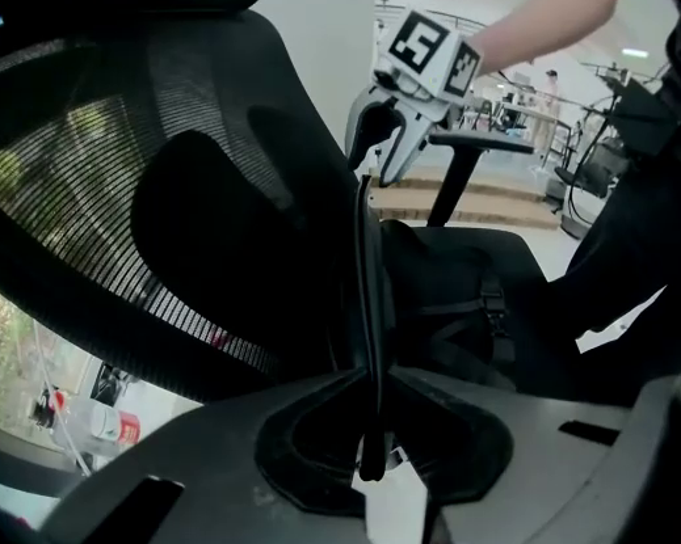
How far back from the lens is the black bag at <463, 291>?
a) 33 centimeters b) 72 centimeters
Answer: a
How far back from the lens is pixel <547, 215>?
a) 71 centimeters b) 119 centimeters
Answer: b
How far back from the lens is pixel <509, 328>?
a) 27 centimeters b) 17 centimeters c) 10 centimeters d) 6 centimeters
Answer: a
How far back from the lens is pixel <495, 272>?
a) 34 centimeters b) 8 centimeters c) 21 centimeters d) 13 centimeters
Answer: a
How far back from the lens is pixel <339, 387>?
a) 1 centimeter b) 2 centimeters c) 4 centimeters d) 8 centimeters
Answer: d
How far back from the lens is pixel <546, 230>?
a) 118 centimeters b) 232 centimeters
Answer: a
What's the z-distance of pixel <503, 206> from the camera?
a) 45 centimeters b) 90 centimeters c) 127 centimeters d) 64 centimeters
Answer: c
Distance of pixel <406, 181> from the lens?
a) 145 centimeters b) 70 centimeters c) 34 centimeters d) 16 centimeters
Answer: a
